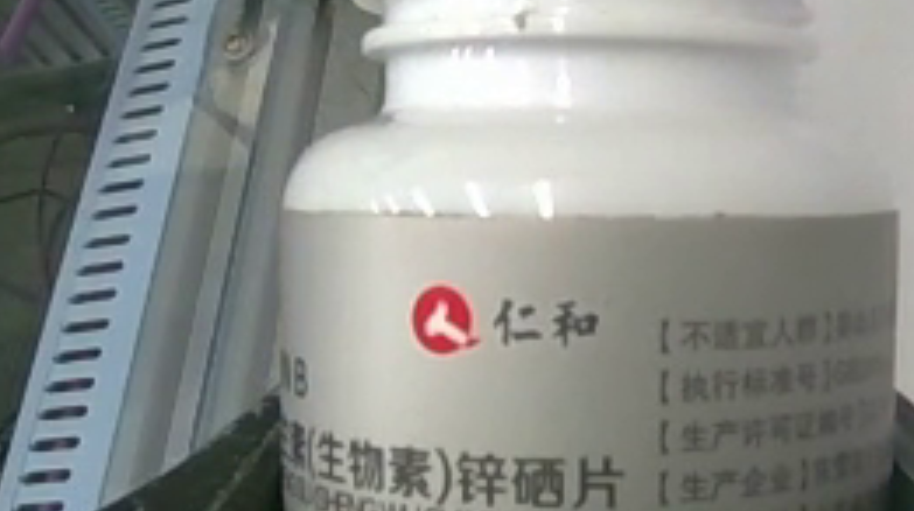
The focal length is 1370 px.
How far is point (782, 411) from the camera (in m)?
0.095
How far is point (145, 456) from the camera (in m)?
0.420
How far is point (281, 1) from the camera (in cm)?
51.7
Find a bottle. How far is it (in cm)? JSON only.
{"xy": [586, 285], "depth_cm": 9.0}
